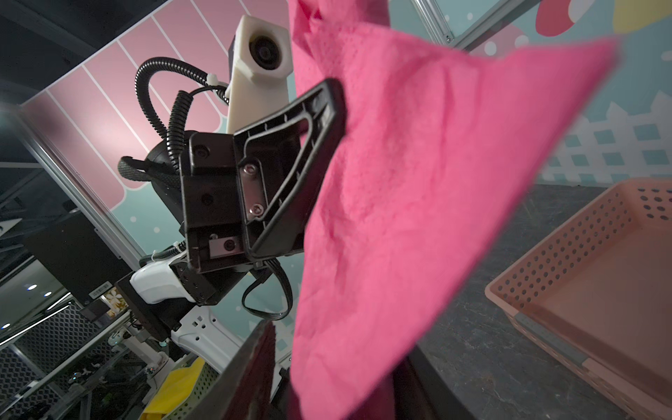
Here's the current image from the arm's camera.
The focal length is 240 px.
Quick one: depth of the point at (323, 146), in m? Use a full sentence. From the viewpoint of this photo, the point at (323, 146) is 0.080 m away.
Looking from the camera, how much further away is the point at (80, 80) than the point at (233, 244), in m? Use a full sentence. The point at (80, 80) is more remote from the camera than the point at (233, 244) by 0.467 m.
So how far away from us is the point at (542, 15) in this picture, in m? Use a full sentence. By my estimate, the point at (542, 15) is 0.458 m from the camera.
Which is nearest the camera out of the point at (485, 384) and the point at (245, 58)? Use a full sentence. Of the point at (485, 384) and the point at (245, 58), the camera is closer to the point at (245, 58).
